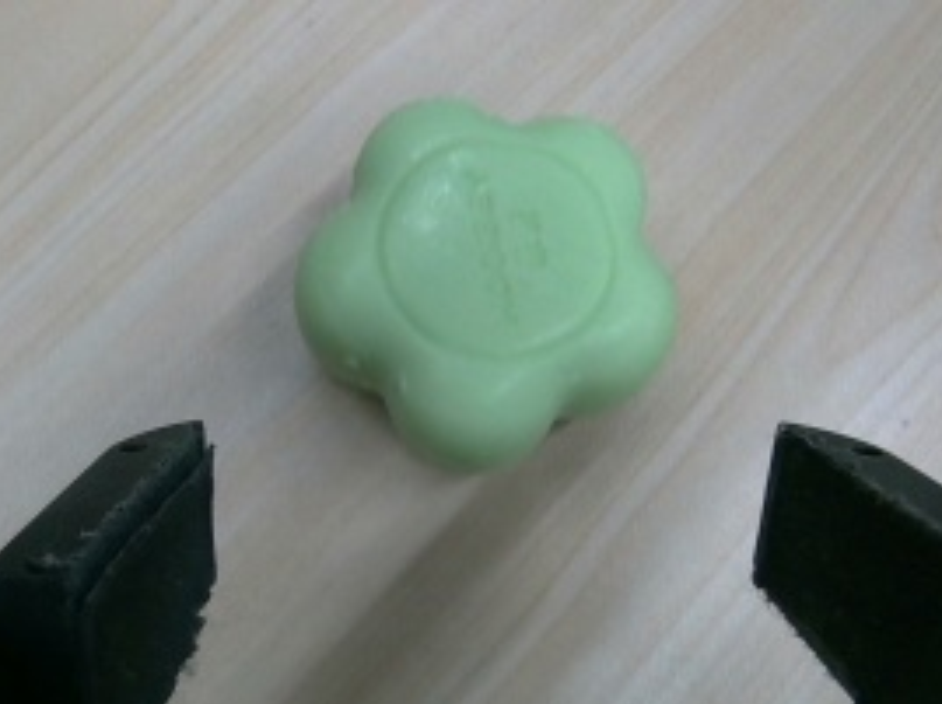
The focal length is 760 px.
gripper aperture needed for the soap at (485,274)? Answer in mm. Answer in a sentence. Side to side, the width of the soap at (485,274) is about 58 mm.
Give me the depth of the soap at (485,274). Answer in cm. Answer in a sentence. Looking through the camera, the soap at (485,274) is about 12.1 cm away.
